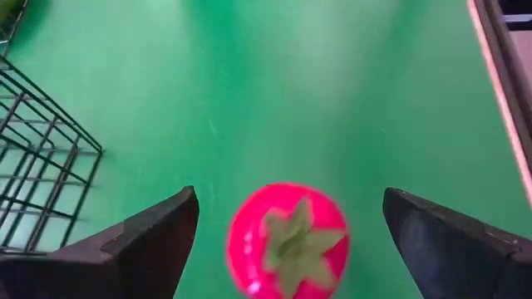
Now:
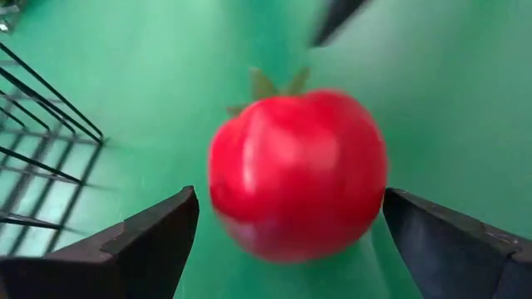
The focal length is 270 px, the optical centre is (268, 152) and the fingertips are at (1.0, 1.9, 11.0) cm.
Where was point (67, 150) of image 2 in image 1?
[72, 161]
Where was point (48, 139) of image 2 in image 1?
[54, 153]
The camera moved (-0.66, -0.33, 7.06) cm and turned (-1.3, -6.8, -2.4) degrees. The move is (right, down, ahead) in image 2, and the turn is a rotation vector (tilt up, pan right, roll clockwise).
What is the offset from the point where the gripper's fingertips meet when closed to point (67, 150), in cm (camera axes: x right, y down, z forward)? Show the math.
Same point in image 1: (72, 161)
Lens distortion: small
With the camera's turn undone = (72, 161) rotated by (1.3, 6.8, 2.4) degrees = (117, 147)
Disparity in x = 117 − 67 = 50 px
Pixels from centre = 117 − 268 = -151 px
Depth = (focal length × move right − pixels from centre × move ahead) ÷ disparity = (270 × (-0.66) − (-151) × 7.06) ÷ 50 = (-178.2 − (-1066.06)) ÷ 50 = 887.86 ÷ 50 = 17.8 cm
Right of the camera ≈ -13.4 cm
Down from the camera ≈ -0.1 cm
From the fingertips = (right, down, depth) − fingertips = (-13.4, -0.1, 17.8) − (1.0, 1.9, 11.0) = (-14.4, -2.0, 6.8) cm
Is that point where the fingertips would close? no
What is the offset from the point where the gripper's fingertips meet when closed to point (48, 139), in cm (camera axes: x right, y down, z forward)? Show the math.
Same point in image 1: (54, 153)
Lens distortion: small
With the camera's turn undone = (54, 153) rotated by (1.3, 6.8, 2.4) degrees = (102, 139)
Disparity in x = 102 − 48 = 54 px
Pixels from centre = 102 − 268 = -166 px
Depth = (focal length × move right − pixels from centre × move ahead) ÷ disparity = (270 × (-0.66) − (-166) × 7.06) ÷ 54 = (-178.2 − (-1171.96)) ÷ 54 = 993.76 ÷ 54 = 18.4 cm
Right of the camera ≈ -15.2 cm
Down from the camera ≈ -0.9 cm
From the fingertips = (right, down, depth) − fingertips = (-15.2, -0.9, 18.4) − (1.0, 1.9, 11.0) = (-16.2, -2.8, 7.4) cm
Is that point where the fingertips would close? no
